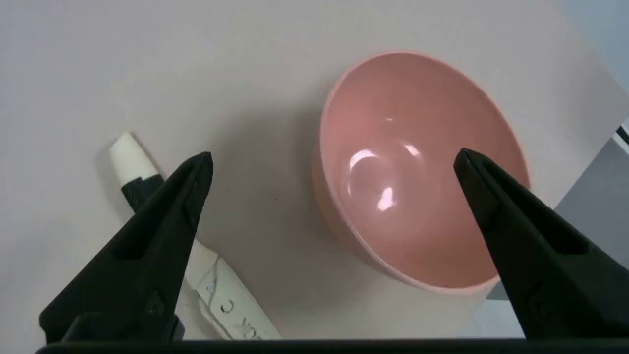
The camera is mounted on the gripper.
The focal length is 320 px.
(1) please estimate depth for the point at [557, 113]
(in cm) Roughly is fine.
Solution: Maybe 38cm.
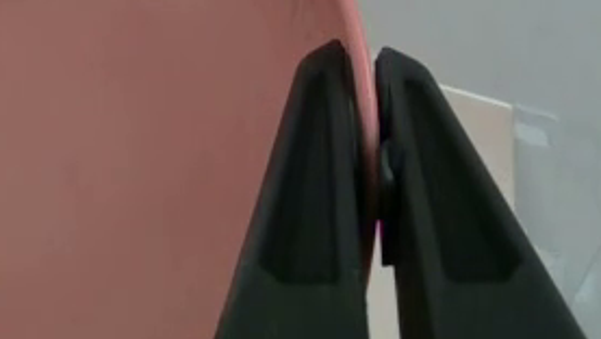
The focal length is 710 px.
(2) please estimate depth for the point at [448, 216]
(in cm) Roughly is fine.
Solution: Maybe 9cm.
